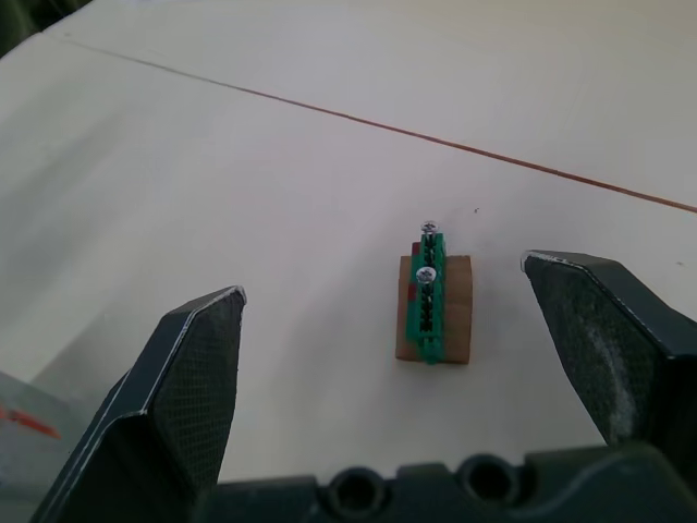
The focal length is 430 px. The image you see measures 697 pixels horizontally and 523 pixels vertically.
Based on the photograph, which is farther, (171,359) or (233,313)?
(233,313)

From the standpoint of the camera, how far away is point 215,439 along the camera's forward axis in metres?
0.076

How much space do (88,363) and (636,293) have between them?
0.207 meters

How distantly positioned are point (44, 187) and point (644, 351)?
34.8cm

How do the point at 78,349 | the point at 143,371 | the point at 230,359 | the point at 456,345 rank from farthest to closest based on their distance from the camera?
the point at 78,349, the point at 456,345, the point at 230,359, the point at 143,371

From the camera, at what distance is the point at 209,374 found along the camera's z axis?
0.256 ft

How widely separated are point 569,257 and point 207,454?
78mm

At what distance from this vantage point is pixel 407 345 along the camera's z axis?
0.151 meters

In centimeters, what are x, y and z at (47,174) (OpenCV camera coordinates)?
(-21.5, -6.1, 30.2)

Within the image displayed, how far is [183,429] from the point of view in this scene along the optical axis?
66 millimetres

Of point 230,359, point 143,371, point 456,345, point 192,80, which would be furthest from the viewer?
point 192,80

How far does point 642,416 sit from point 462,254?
0.379ft

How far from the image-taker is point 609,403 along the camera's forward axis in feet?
0.231

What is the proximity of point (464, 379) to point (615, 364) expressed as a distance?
0.077 meters

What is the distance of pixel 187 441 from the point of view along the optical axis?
0.066 metres

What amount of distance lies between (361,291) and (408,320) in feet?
0.099

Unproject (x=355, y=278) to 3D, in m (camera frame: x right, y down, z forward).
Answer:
(0.003, 0.008, 0.179)

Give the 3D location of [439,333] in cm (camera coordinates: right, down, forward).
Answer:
(3.0, 2.4, 13.8)

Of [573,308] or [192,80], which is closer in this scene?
[573,308]

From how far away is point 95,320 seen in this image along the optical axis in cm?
20.4

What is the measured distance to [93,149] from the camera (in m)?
0.311

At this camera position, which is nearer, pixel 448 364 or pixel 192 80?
pixel 448 364

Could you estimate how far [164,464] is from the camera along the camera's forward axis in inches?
2.49
